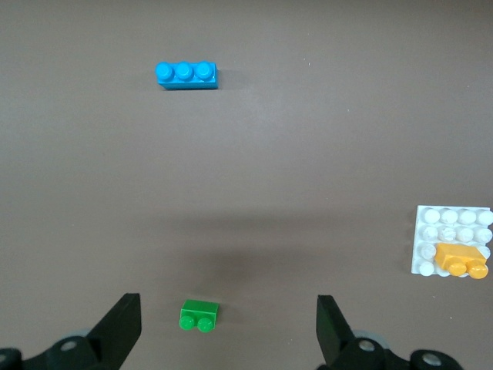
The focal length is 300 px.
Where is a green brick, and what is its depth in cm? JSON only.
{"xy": [199, 314], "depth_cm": 51.9}
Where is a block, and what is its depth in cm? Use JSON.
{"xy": [461, 260], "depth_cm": 48.9}
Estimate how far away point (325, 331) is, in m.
0.139
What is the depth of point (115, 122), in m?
0.523
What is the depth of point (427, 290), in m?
0.555
